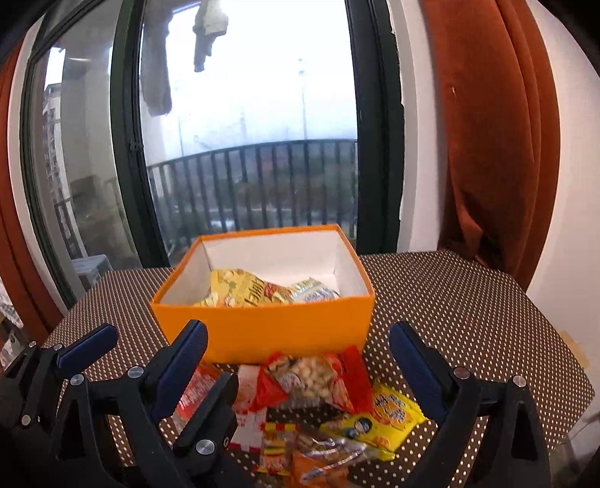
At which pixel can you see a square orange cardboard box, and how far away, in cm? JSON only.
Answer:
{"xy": [261, 327], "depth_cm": 27.3}

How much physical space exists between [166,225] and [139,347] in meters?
0.532

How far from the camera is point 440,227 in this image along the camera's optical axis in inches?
23.87

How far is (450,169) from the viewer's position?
458mm

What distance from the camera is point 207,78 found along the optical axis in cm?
55.0

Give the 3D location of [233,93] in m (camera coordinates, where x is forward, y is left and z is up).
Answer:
(0.581, 0.198, 0.454)

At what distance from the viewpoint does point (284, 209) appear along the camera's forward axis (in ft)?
2.463

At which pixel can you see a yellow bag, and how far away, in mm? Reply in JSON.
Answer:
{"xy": [241, 291], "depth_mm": 359}

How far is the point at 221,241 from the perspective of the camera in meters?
0.477

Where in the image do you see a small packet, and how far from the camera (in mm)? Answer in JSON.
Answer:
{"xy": [315, 291], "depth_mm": 410}

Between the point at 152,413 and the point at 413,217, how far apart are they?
0.672m

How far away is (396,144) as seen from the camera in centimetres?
58.2

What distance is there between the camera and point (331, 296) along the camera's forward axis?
1.323 ft

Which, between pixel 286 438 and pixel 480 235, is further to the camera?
pixel 480 235

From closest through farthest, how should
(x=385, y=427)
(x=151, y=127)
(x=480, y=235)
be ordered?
(x=385, y=427) < (x=480, y=235) < (x=151, y=127)

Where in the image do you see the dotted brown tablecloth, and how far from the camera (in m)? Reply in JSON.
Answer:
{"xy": [471, 320], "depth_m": 0.342}

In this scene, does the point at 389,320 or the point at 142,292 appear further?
the point at 142,292

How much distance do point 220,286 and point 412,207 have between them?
528mm

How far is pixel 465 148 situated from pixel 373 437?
1.899ft

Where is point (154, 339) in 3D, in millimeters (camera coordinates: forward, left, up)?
(348, 272, -173)

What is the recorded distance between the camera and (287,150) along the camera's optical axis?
669 mm
